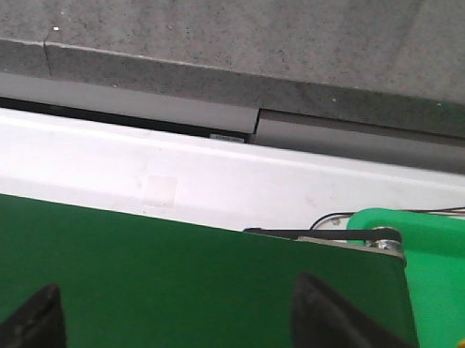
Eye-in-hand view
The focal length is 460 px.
If a crop mistakenly cut the part of the bright green tray near (439, 256) out of the photo, which half was removed, left or right?
Right.
Were the green belt near (111, 274) moved across to the gripper's other side, would it appear left of the gripper in the image?
No.
Which way should the gripper drift, right or left, to bump into the bright green tray near (439, 256)?
Right.
